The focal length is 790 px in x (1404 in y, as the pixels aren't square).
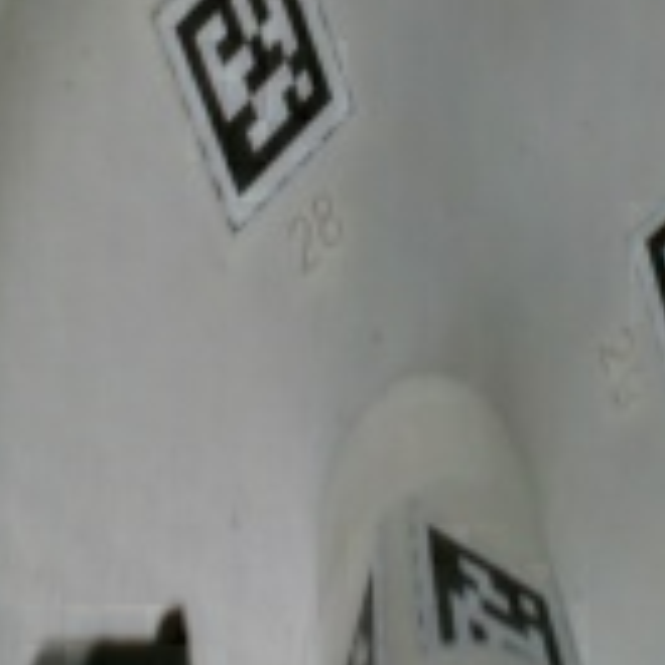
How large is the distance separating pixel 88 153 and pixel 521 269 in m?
0.08

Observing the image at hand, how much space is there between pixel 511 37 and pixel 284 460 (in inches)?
2.42

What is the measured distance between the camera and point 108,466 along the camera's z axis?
155 mm

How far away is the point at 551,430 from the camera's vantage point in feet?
0.49

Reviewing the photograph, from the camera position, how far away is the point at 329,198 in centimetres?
14.4

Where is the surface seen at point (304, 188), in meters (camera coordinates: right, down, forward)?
(-0.005, -0.015, 0.144)

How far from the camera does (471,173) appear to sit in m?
0.14

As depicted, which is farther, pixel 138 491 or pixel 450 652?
pixel 138 491

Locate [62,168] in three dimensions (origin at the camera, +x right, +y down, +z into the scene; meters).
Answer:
(-0.047, -0.016, 0.145)

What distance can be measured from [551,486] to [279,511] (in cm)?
5.3

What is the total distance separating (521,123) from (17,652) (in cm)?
11.2

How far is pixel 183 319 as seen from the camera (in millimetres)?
149

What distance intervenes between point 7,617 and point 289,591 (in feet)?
0.18

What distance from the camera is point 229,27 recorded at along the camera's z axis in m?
0.14

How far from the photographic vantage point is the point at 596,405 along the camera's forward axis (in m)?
0.15

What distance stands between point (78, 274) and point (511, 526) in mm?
81

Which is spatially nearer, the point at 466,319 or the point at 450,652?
the point at 450,652

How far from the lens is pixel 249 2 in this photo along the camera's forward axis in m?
0.14

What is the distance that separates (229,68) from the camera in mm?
141

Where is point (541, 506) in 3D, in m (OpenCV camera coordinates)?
(0.041, 0.019, 0.153)
